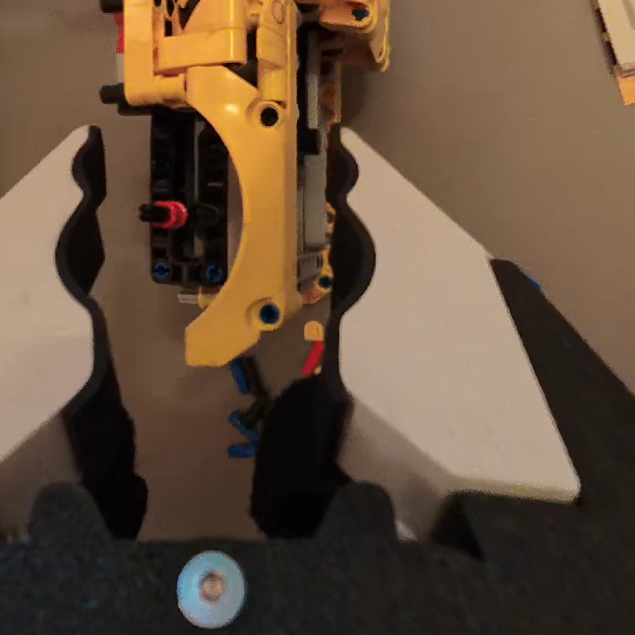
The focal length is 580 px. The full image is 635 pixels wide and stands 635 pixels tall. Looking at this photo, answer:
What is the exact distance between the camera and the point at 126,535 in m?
0.29

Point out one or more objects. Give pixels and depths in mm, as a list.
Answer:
- curved yellow panel (250, 218): 133 mm

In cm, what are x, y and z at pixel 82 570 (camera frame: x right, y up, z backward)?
(-2.1, -2.1, -5.4)

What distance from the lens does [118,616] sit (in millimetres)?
52

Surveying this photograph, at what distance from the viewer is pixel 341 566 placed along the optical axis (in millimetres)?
58

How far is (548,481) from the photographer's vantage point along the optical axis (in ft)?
0.23

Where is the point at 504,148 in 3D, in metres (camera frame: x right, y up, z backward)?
(0.070, 0.068, -0.228)

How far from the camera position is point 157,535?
0.29 metres

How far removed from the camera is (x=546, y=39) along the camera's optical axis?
218 millimetres

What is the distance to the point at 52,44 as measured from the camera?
0.858 ft

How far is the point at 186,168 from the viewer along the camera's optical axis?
0.15 metres

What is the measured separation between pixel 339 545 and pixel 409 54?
21.5 centimetres
